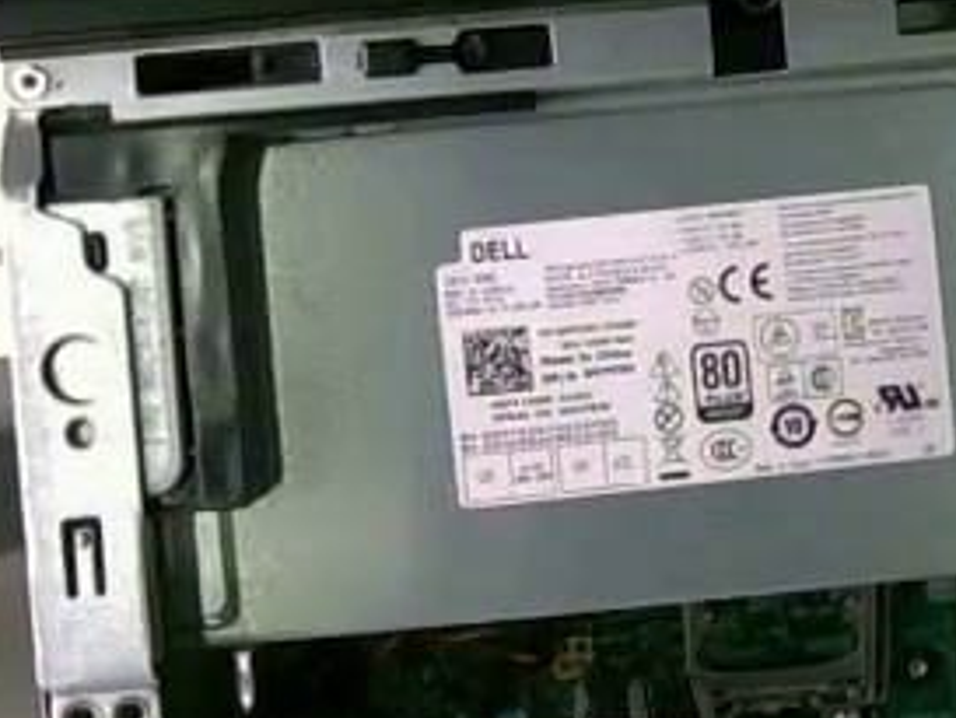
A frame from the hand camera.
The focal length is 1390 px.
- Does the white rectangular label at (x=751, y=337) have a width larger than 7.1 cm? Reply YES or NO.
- NO.
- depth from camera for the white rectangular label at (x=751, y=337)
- 21.5 cm.
